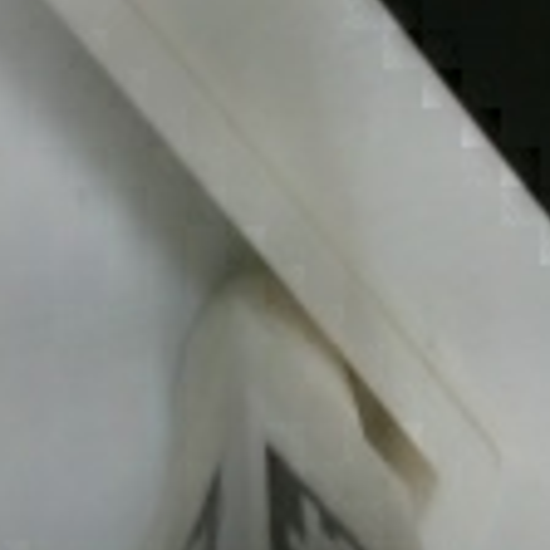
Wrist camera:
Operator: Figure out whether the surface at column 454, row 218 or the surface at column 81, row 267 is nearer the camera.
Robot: It looks like the surface at column 454, row 218 is nearer.
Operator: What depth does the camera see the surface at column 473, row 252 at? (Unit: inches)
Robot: Maybe 4.6 inches.
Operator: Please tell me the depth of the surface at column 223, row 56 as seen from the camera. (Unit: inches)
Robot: The surface at column 223, row 56 sits about 4.3 inches away.
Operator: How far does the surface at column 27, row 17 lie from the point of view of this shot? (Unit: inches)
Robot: Depth: 5.3 inches.
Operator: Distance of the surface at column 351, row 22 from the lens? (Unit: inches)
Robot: 4.3 inches.
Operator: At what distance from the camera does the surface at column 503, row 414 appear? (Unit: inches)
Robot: Around 4.7 inches.
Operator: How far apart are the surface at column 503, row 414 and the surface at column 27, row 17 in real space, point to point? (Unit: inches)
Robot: roughly 3.5 inches
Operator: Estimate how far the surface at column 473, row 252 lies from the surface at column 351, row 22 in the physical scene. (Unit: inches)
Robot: Looks like 1.1 inches.
